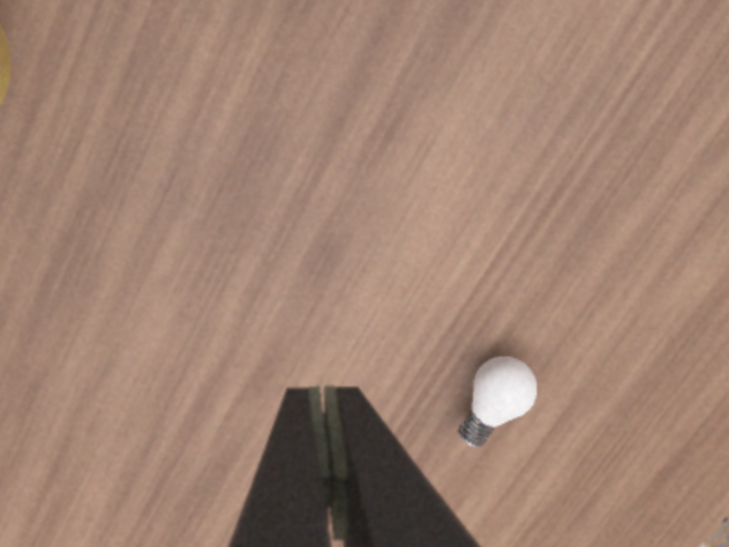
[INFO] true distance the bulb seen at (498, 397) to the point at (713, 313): 11.0 centimeters
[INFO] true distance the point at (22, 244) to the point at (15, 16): 9.7 centimeters
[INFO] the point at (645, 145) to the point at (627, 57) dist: 3.9 centimeters
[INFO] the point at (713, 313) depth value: 40.4 centimeters
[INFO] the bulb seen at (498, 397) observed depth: 38.2 centimeters
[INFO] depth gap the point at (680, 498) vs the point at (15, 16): 13.0 centimeters
